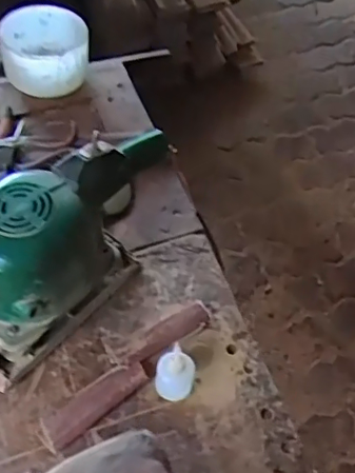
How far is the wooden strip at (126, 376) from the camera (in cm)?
64.0
